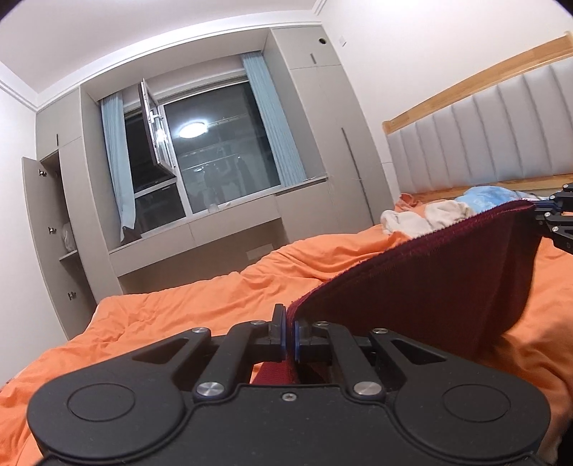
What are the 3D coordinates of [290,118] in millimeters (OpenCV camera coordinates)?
(5, -1208, 2312)

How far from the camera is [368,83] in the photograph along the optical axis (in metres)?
1.855

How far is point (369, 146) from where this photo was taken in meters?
2.146

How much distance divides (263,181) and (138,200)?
1355 mm

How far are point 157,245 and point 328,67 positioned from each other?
2.104 m

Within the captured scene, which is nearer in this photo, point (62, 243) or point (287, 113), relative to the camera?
point (62, 243)

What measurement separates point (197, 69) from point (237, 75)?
0.448m

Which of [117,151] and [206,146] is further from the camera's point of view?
[206,146]

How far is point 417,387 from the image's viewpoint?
0.186 ft

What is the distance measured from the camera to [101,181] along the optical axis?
1815 mm

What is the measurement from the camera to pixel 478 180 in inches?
40.78

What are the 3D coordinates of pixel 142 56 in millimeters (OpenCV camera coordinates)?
(-1303, -1673, 1635)

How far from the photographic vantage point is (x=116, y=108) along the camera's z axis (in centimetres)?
197.1

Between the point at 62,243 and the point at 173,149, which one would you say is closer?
the point at 62,243

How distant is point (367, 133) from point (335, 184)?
0.584m

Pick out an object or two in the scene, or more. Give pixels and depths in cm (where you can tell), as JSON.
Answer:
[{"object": "dark red garment", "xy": [423, 287]}, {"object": "orange bedspread", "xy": [179, 308], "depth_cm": 109.7}, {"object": "padded headboard", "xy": [484, 143], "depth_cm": 93.2}]

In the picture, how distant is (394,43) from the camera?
1375 mm

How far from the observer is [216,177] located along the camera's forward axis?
8.954 feet
